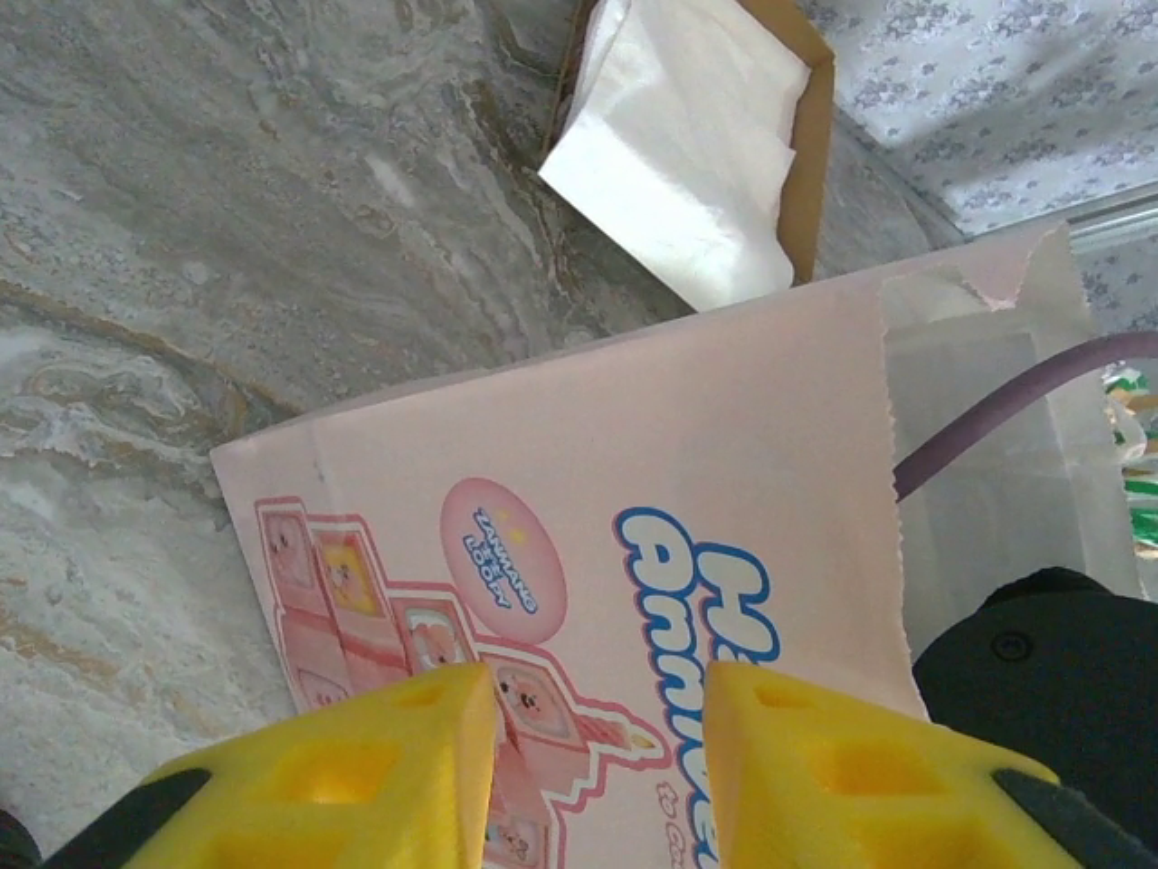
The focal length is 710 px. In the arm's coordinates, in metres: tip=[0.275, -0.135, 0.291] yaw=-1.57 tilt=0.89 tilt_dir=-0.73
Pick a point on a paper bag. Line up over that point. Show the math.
Paper bag: pixel (597, 520)
Going straight down, the gripper lands at: (189, 600)
Offset right in the image ≈ 0.034 m
Offset up in the image ≈ 0.026 m
Image right, in the arm's axes = (cos(yaw), sin(yaw)) = (cos(-1.57), sin(-1.57)) = (0.001, -1.000)
Image up, in the arm's axes = (-sin(yaw), cos(yaw)) = (1.000, 0.001)
Move = offset right · image right + offset up · image up = 0.034 · (0.001, -1.000) + 0.026 · (1.000, 0.001) = (0.026, -0.034) m
Goal = tip + move = (0.275, -0.135) + (0.026, -0.034) = (0.301, -0.169) m
Length of the move = √(0.026² + (-0.034)²) = 0.043 m
Lined up already (within 0.02 m)? 0.043 ≥ 0.02, so no
